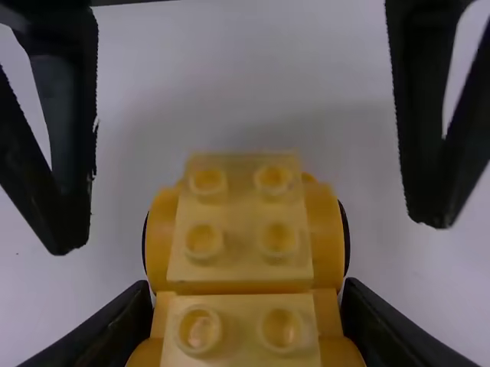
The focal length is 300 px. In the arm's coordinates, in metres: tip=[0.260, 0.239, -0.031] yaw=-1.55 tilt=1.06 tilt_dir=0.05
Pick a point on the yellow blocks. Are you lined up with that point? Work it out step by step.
Yellow blocks: at (239, 264)
Where the gripper would land if lowered vertically: (248, 297)
Offset right in the picture ~ 0.000 m
Offset up in the picture ~ -0.002 m
Picture right, in the arm's axes = (cos(yaw), sin(yaw)) = (cos(-1.55), sin(-1.55)) = (0.021, -1.000)
Picture up, in the arm's axes = (-sin(yaw), cos(yaw)) = (1.000, 0.021)
Move = offset right * picture right + offset up * picture up = 0.000 * (0.021, -1.000) + (-0.002) * (1.000, 0.021) = (-0.002, 0.000) m
Target = tip + move = (0.260, 0.239) + (-0.002, 0.000) = (0.258, 0.239) m
Distance to move = sqrt((-0.002)**2 + 0.000**2) = 0.002 m
Lined up (within 0.02 m)? 0.002 < 0.02, so yes
